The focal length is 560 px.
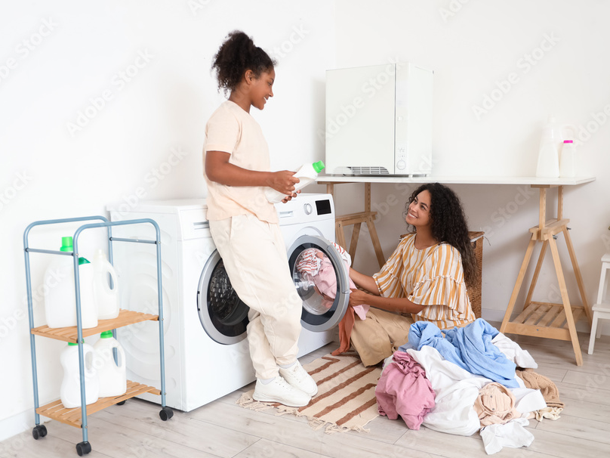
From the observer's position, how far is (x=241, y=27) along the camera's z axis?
2902 mm

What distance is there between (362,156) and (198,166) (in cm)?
97

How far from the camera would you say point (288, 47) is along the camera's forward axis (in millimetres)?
3272

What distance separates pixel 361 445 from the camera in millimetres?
1865

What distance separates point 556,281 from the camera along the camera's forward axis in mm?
3179

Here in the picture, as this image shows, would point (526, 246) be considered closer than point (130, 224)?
No

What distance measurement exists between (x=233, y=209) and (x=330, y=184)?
1329 millimetres

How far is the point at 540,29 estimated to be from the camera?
308 cm

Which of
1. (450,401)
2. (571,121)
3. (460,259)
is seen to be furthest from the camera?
(571,121)

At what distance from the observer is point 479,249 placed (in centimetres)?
302

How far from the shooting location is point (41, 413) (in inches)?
74.4

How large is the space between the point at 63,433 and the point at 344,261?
1279 millimetres

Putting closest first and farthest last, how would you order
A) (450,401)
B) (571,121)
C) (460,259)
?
(450,401) < (460,259) < (571,121)

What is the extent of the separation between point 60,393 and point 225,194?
2.96 ft

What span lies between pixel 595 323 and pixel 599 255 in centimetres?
51

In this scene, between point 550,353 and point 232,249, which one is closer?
point 232,249

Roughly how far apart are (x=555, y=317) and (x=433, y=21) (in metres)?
1.87

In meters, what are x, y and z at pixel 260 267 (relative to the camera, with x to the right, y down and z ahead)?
(-0.17, 0.15, 2.09)

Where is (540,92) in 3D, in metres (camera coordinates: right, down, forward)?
(1.32, -0.77, 3.11)

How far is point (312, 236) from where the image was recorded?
2.52 m

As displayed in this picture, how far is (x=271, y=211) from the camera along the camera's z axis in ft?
7.13

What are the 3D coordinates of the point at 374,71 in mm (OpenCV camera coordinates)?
(379, -862, 3037)

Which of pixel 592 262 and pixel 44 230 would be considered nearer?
pixel 44 230
